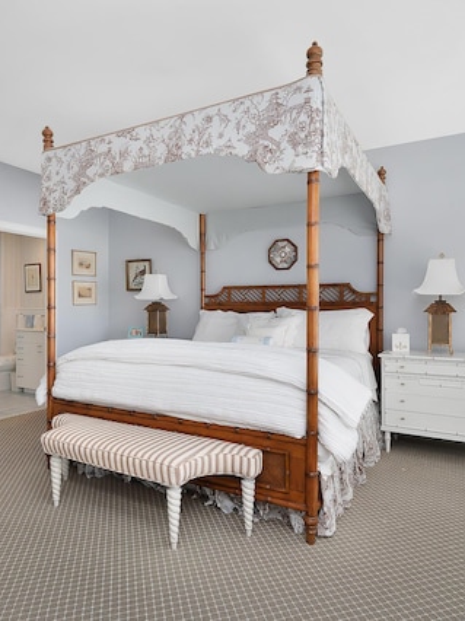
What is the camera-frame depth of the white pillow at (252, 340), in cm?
397.5
